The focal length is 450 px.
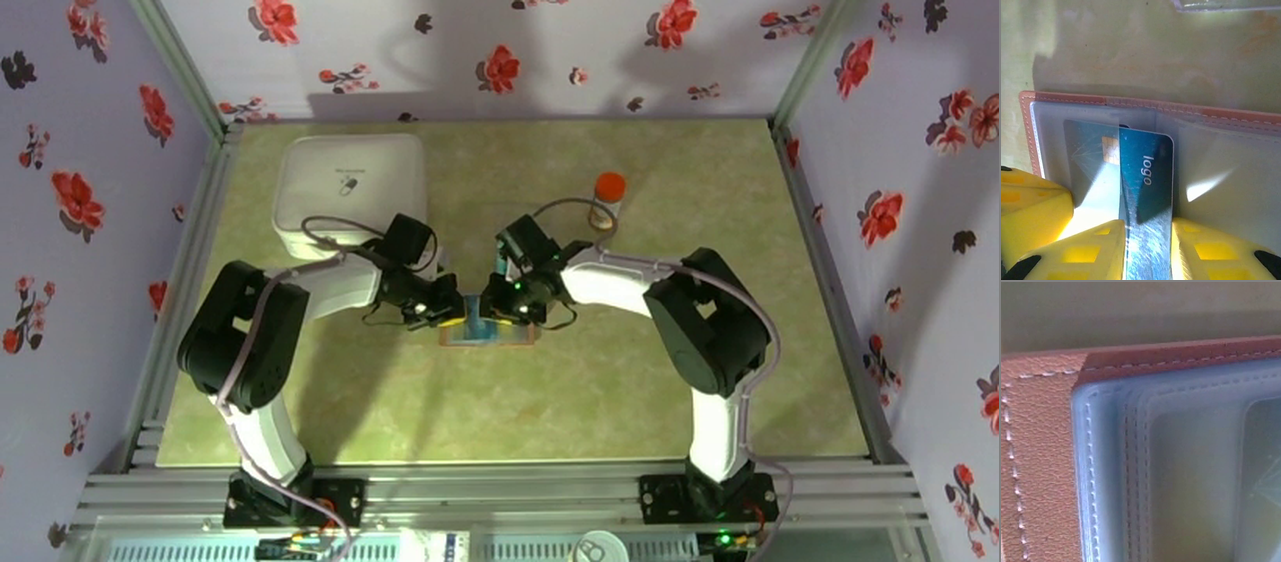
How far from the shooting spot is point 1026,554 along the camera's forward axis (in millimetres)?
78

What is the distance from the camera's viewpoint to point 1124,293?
7.5 centimetres

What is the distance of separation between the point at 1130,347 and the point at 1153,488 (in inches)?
0.94

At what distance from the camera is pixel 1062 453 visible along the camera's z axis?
0.243 ft

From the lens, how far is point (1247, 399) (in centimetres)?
7.8

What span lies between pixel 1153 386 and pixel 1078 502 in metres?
0.023

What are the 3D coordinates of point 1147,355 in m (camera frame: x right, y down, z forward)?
(0.001, -0.011, 0.075)

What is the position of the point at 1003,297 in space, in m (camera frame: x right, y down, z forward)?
(-0.019, -0.018, 0.068)

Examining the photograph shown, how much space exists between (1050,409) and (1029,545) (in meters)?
0.024

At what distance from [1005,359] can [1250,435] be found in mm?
42

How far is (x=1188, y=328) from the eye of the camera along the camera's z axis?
82 millimetres

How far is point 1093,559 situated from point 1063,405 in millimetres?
28

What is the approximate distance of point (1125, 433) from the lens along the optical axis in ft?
0.241

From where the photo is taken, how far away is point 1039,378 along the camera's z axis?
70 mm

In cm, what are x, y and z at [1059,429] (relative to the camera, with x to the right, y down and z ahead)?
(-1.2, 0.1, 7.3)

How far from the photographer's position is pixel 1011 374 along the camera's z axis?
0.068 m

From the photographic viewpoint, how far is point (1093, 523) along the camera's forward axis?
7.8cm
